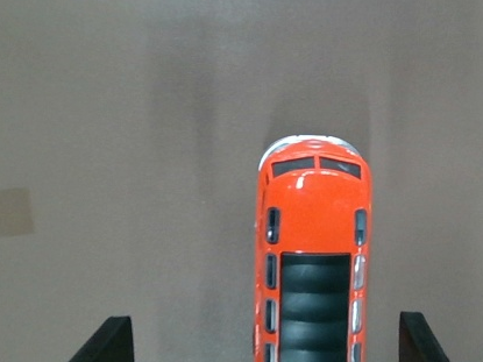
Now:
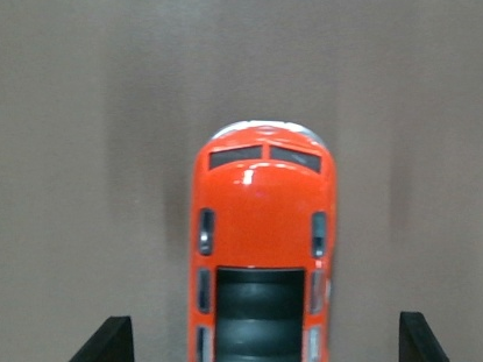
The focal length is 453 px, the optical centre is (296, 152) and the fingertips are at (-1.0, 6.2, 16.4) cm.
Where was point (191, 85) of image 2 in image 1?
[249, 104]
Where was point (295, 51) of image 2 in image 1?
[332, 76]
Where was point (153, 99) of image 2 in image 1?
[216, 117]
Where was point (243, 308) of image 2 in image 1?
[301, 284]
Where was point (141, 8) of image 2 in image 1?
[207, 44]
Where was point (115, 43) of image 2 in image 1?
[186, 72]
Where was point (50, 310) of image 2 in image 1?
[133, 290]
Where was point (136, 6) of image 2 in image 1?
[203, 42]
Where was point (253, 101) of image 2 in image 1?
[298, 117]
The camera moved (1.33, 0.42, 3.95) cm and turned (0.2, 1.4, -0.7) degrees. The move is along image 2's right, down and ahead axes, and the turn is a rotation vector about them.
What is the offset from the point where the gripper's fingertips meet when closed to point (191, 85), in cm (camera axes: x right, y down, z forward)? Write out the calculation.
In image 1: (249, 104)
Lens distortion: small
Without the rotation = (249, 104) rotated by (-0.2, -1.4, 0.7) degrees = (238, 105)
Parallax in x = 238 - 191 = 47 px
Pixels from centre = 238 - 296 = -58 px
Depth = (focal length × move right - pixels from centre × move ahead) / parallax = (453 × 1.33 - (-58) × 3.95) / 47 = (602.49 - (-229.1)) / 47 = 831.59 / 47 = 17.7 cm
Right of the camera = (x - centre x) × depth / focal length = (191 - 296) × 17.7 / 453 = -4.1 cm
Down from the camera = (y - centre y) × depth / focal length = (85 - 152) × 17.7 / 453 = -2.6 cm
From the fingertips = (right, down, depth) - fingertips = (-4.1, -2.6, 17.7) - (-1.0, 6.2, 16.4) = (-3.1, -8.8, 1.3) cm
Between the fingers? no
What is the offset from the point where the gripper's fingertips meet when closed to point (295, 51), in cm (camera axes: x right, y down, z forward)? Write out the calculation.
In image 1: (332, 76)
Lens distortion: small
Without the rotation = (332, 76) rotated by (-0.2, -1.4, 0.7) degrees = (322, 78)
Parallax in x = 322 - 295 = 27 px
Pixels from centre = 322 - 296 = 26 px
Depth = (focal length × move right - pixels from centre × move ahead) / parallax = (453 × 1.33 - 26 × 3.95) / 27 = (602.49 - 102.7) / 27 = 499.79 / 27 = 18.5 cm
Right of the camera = (x - centre x) × depth / focal length = (295 - 296) × 18.5 / 453 = 0.0 cm
Down from the camera = (y - centre y) × depth / focal length = (51 - 152) × 18.5 / 453 = -4.1 cm
From the fingertips = (right, down, depth) - fingertips = (0.0, -4.1, 18.5) - (-1.0, 6.2, 16.4) = (1.0, -10.3, 2.1) cm
Between the fingers? no
